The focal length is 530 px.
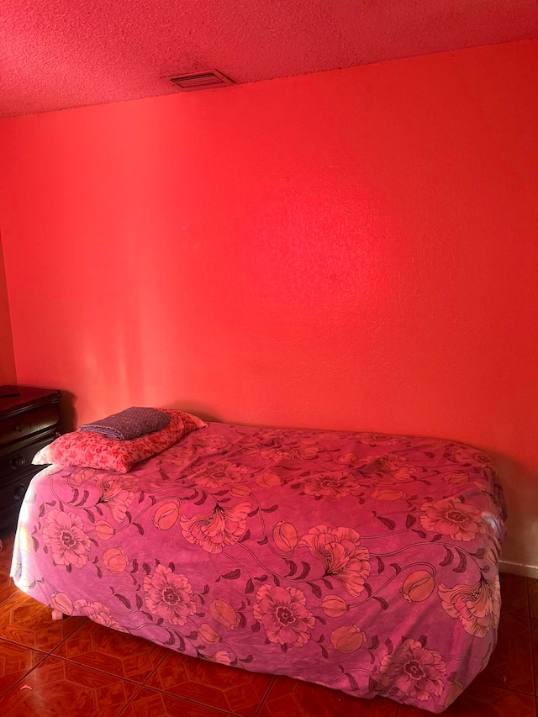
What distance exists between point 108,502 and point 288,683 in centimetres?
90

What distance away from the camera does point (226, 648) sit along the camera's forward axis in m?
1.83

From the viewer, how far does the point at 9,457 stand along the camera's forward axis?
2730mm

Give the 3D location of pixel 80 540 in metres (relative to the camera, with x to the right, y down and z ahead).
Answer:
(-0.72, 0.70, 2.01)

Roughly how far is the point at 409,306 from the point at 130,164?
1644 millimetres

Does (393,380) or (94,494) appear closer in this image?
(94,494)

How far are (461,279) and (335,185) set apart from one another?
2.35ft

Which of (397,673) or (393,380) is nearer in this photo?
(397,673)

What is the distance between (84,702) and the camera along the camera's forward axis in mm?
1739

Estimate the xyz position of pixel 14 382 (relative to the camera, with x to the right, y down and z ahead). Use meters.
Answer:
(-1.61, 0.15, 3.32)

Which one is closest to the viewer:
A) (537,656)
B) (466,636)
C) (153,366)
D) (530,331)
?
(466,636)

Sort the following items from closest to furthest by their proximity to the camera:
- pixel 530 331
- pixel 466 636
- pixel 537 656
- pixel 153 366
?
pixel 466 636 < pixel 537 656 < pixel 530 331 < pixel 153 366

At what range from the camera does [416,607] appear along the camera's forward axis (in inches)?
62.7

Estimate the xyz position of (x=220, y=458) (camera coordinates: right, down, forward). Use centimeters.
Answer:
(-21, 44, 229)

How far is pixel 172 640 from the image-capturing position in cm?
191

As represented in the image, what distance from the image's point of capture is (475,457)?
2188 mm

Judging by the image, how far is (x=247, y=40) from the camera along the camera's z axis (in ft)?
6.73

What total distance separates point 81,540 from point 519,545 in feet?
6.24

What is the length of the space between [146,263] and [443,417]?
1732 millimetres

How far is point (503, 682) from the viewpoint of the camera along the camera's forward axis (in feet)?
5.83

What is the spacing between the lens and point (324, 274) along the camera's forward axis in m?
2.54

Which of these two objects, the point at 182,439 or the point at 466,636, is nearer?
the point at 466,636

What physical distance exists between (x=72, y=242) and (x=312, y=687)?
2.51 metres
